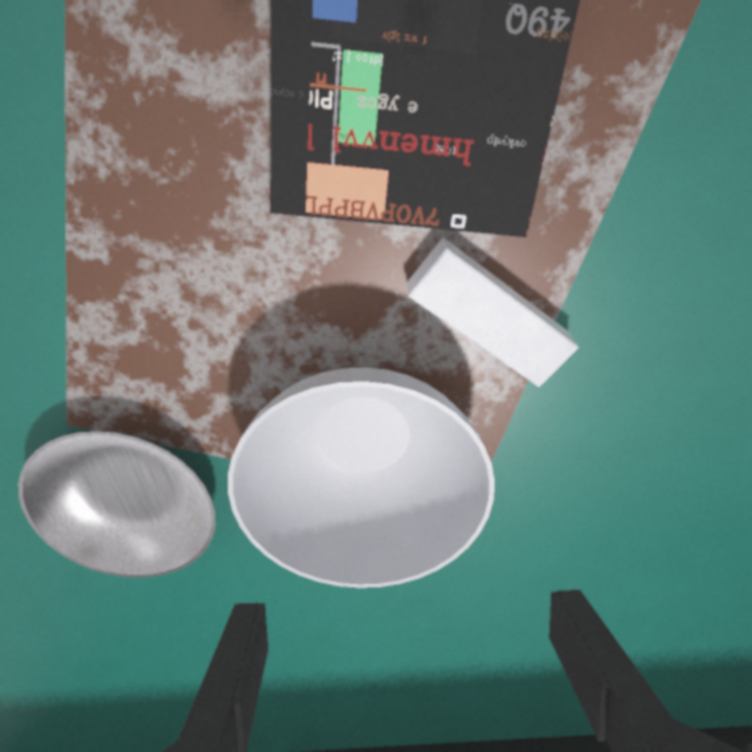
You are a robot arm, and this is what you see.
in-plane offset from the gripper axis to the point at (470, 85):
0.048 m right / 0.175 m up
left or right from the gripper to the block:
Right
closer to gripper tips (the book, the bowl seen at (361, 478)):
The book
distance, fingertips to the bowl seen at (117, 504):
0.401 m
EE-frame vertical error the block:
0.049 m up
pre-approach TCP alignment for the point at (114, 317):
0.181 m left / 0.043 m up
